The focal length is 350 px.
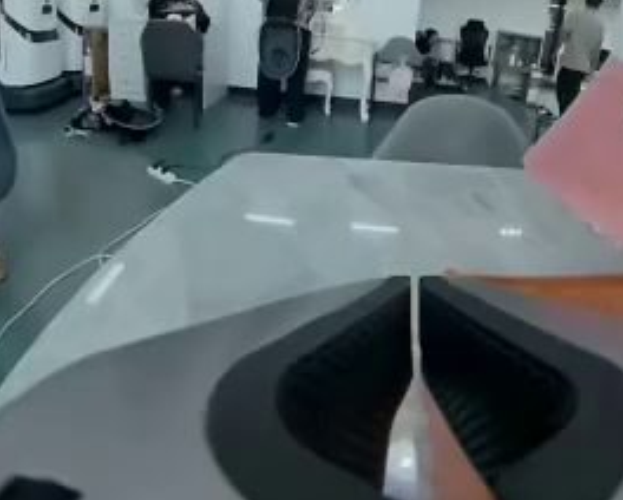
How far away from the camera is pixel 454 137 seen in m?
0.697

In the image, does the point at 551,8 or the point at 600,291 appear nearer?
the point at 600,291

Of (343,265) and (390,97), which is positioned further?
(390,97)

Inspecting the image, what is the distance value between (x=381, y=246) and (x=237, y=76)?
342.7cm

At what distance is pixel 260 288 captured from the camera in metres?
0.330

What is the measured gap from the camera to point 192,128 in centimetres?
263.9

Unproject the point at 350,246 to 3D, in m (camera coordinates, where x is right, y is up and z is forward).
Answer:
(0.039, 0.003, 0.378)

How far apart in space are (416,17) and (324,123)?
139.1 centimetres

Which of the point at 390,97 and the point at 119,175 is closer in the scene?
the point at 119,175

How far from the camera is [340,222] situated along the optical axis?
0.412 m

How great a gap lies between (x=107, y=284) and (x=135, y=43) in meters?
3.312

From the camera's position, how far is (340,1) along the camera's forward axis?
271.8 centimetres

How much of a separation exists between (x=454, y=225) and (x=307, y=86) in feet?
9.862

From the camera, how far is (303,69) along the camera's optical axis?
8.724 feet

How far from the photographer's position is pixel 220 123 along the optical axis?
9.066 ft

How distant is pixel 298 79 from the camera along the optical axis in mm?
2685

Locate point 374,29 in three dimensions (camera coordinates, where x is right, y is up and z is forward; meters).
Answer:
(0.513, 2.020, 2.850)
